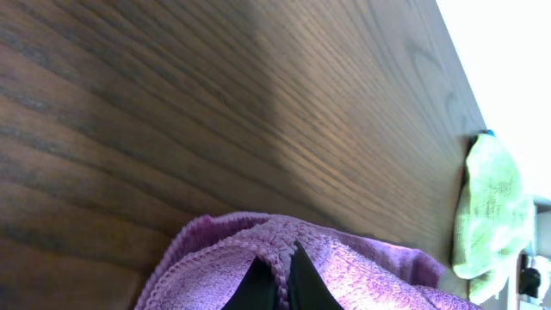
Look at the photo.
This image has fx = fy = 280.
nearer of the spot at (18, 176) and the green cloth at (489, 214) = spot at (18, 176)
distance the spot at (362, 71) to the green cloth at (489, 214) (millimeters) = 352
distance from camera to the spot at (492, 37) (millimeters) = 386
